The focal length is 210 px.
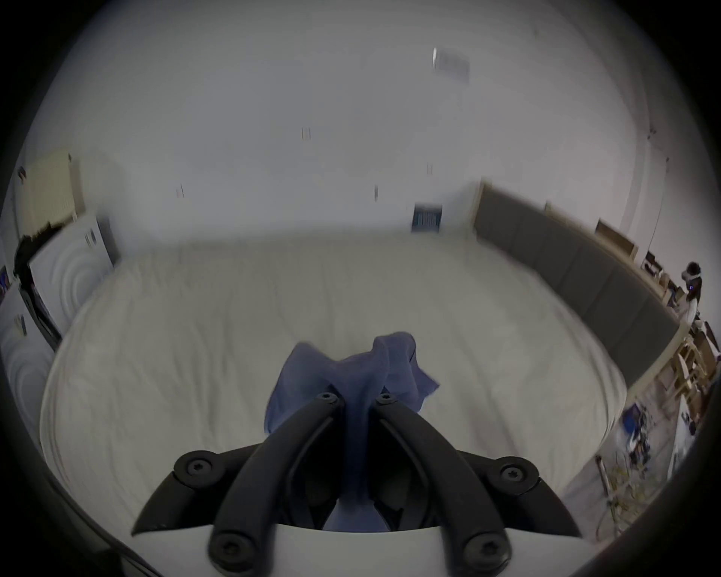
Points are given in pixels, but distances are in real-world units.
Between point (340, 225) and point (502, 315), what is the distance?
0.82m

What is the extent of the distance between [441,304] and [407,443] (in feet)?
1.91

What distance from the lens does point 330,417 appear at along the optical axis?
0.08 m

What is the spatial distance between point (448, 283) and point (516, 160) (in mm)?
1077

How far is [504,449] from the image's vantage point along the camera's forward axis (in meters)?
0.28

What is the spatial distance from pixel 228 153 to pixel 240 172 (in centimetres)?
11.0

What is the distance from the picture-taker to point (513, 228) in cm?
80.3

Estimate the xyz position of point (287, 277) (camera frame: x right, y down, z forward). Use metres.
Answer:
(-0.234, -0.040, 0.653)

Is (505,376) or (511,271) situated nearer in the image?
(505,376)

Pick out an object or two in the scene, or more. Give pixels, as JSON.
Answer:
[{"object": "shirt", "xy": [350, 374]}]

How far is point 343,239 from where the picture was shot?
917 millimetres

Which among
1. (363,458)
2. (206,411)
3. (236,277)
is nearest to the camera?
(363,458)

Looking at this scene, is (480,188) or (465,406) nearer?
(465,406)

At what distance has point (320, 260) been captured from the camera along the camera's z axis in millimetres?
758

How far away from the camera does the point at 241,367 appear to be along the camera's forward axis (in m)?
0.38

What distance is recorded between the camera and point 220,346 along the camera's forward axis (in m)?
0.41

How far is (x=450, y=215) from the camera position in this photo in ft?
3.67

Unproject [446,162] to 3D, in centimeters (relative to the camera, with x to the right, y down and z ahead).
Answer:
(44.4, -65.9, 93.0)
